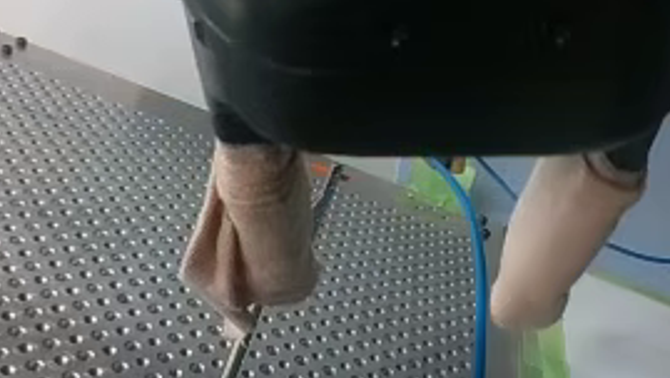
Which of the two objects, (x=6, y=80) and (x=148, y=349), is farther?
(x=6, y=80)

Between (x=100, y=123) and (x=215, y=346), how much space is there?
0.952 ft

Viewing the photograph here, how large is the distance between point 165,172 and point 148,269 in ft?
0.459

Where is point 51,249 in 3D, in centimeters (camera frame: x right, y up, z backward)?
(-18.9, -4.1, -51.4)

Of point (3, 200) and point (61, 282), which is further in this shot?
point (3, 200)

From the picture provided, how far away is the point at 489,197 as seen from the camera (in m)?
0.870

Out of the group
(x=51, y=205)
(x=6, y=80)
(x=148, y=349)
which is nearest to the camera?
(x=148, y=349)

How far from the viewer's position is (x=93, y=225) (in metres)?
0.553

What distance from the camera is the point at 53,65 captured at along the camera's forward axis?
0.757 meters

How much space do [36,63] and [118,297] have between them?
34.6 cm

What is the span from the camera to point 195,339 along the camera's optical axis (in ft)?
1.588

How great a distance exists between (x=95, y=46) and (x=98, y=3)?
66mm

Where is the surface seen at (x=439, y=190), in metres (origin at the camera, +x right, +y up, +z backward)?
(0.116, -0.001, -0.831)

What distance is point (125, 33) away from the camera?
3.979 feet

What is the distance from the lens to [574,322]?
69.2 cm

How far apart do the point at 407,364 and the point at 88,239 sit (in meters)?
0.241

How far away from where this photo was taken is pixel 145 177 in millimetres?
634

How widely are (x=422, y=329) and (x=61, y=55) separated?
0.462 meters

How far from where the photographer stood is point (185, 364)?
46.2cm

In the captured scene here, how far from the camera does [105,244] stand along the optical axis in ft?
1.773

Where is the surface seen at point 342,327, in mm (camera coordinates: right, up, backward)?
(5, -101, -549)

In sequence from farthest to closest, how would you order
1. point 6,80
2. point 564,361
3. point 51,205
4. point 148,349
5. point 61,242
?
point 6,80
point 564,361
point 51,205
point 61,242
point 148,349

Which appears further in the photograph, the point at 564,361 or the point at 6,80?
the point at 6,80
